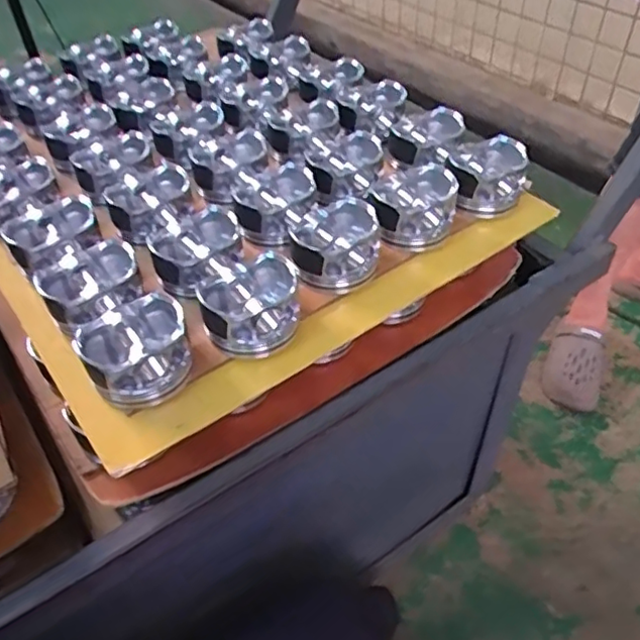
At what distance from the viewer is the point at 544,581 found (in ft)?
3.588

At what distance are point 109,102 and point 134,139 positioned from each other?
0.335 feet

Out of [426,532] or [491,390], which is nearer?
[491,390]

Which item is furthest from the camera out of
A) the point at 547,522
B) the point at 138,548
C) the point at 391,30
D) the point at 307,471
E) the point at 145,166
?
the point at 391,30

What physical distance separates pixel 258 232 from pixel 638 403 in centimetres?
107.8

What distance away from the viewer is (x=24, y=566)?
497mm

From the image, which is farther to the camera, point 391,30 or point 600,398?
point 391,30

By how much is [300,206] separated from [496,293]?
0.230 meters

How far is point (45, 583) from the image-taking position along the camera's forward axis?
0.432m

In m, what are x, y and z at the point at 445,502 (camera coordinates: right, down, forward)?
(0.186, 0.270, 0.919)

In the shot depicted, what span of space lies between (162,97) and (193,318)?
355 mm

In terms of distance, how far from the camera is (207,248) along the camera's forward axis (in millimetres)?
536

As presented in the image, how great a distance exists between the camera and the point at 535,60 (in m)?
2.129

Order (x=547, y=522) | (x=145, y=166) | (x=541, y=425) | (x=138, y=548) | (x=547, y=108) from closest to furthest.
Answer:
(x=138, y=548), (x=145, y=166), (x=547, y=522), (x=541, y=425), (x=547, y=108)

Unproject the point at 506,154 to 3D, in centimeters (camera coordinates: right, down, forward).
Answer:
(18.9, -16.8, 63.0)

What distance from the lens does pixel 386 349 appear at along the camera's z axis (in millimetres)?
606

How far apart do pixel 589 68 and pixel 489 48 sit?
0.395 m

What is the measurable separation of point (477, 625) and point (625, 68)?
1.680 m

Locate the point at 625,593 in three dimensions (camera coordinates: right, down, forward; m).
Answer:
(0.522, 0.467, 1.060)

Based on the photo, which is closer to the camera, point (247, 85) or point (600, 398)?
point (247, 85)

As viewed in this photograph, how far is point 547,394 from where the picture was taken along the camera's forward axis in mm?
1347

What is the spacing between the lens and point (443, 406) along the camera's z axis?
0.677 m

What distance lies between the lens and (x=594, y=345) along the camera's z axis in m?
1.344
